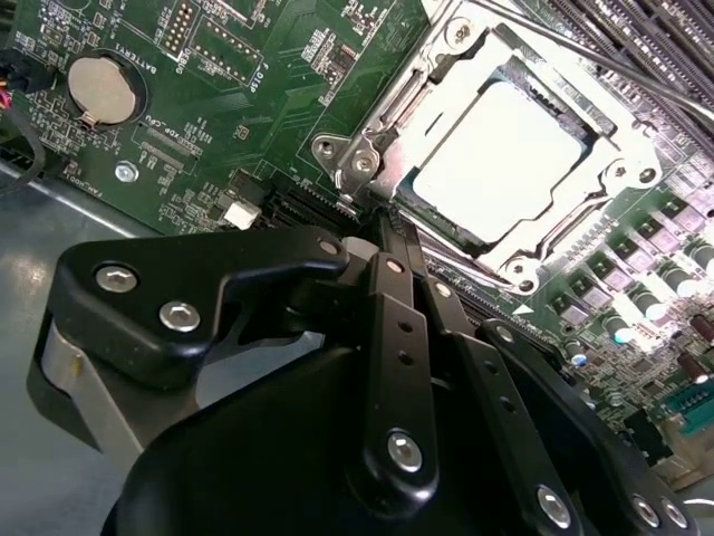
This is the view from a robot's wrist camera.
Along the viewing direction, how far away is the cpu seen at x=503, y=151?
Answer:
Roughly 139 mm
How far is the coin battery seen at x=100, y=89 from me, looking through this camera?
Answer:
Roughly 134 mm
Estimate the camera's range to point x=459, y=26.
Answer:
Roughly 124 mm
